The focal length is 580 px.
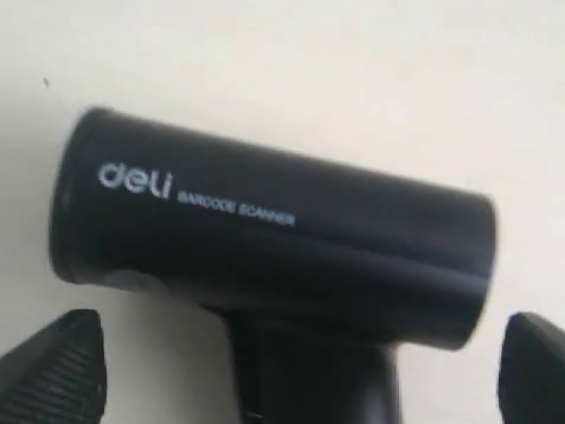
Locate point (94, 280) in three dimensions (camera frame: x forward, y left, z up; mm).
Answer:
(145, 46, -16)

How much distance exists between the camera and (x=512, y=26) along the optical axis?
210 mm

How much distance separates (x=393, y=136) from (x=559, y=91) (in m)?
0.062

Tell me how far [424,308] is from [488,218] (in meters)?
0.028

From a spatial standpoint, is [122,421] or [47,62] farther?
[47,62]

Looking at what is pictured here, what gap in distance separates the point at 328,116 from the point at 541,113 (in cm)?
7.6

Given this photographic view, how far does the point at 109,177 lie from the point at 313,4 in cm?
11.3

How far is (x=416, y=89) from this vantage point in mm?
207

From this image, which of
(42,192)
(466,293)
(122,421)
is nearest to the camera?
(122,421)

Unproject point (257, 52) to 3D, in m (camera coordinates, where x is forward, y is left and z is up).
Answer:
(0.209, 0.009, 0.057)

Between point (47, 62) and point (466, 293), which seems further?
point (47, 62)

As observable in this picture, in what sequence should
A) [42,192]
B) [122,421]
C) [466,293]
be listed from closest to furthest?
[122,421]
[466,293]
[42,192]

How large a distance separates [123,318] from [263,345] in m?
0.062

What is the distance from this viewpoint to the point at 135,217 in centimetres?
13.5

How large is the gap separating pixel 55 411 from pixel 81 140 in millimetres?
75

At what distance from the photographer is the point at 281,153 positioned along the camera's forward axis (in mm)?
148

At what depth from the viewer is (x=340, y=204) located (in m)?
0.138

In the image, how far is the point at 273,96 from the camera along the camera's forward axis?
207 millimetres

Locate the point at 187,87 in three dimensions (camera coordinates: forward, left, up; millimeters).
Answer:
(207, 34, 44)

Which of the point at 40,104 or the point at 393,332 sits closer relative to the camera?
the point at 393,332

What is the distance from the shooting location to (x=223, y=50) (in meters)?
0.209

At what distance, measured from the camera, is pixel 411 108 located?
8.10 inches

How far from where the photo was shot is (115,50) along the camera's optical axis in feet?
0.686
